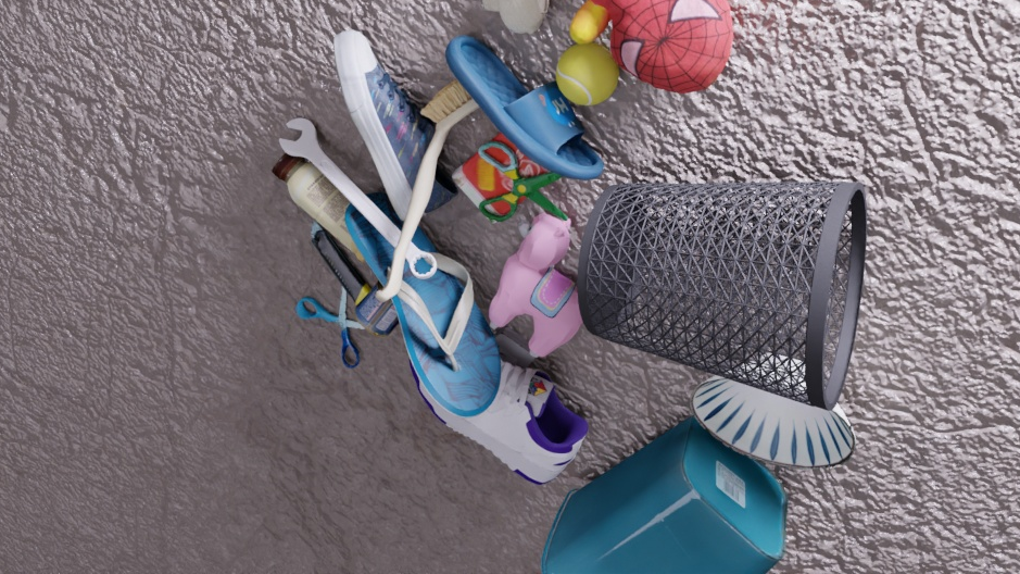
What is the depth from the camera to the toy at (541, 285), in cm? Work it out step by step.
Edges: (570, 223), (526, 347)
Actual size across the view ≈ 15.2 cm
Size in pixels = √((570 - 526)² + (347 - 223)²) = 132 px
Focal length ≈ 1000 px
Depth = focal length × actual size / size in pixels = 1000 × 15.2 / 132 = 115.2 cm
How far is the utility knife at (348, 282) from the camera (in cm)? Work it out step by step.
Edges: (315, 224), (380, 334)
Actual size across the view ≈ 16.4 cm
Size in pixels = √((380 - 315)² + (334 - 224)²) = 128 px
Depth = focal length × actual size / size in pixels = 1000 × 16.4 / 128 = 128.1 cm
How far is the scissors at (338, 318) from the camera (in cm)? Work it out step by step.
Edges: (299, 299), (358, 364)
Actual size across the view ≈ 11.7 cm
Size in pixels = √((358 - 299)² + (364 - 299)²) = 88 px
Depth = focal length × actual size / size in pixels = 1000 × 11.7 / 88 = 133.0 cm
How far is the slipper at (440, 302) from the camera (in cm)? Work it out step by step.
Edges: (372, 192), (482, 412)
Actual size across the view ≈ 28.5 cm
Size in pixels = √((482 - 372)² + (412 - 192)²) = 246 px
Depth = focal length × actual size / size in pixels = 1000 × 28.5 / 246 = 115.9 cm
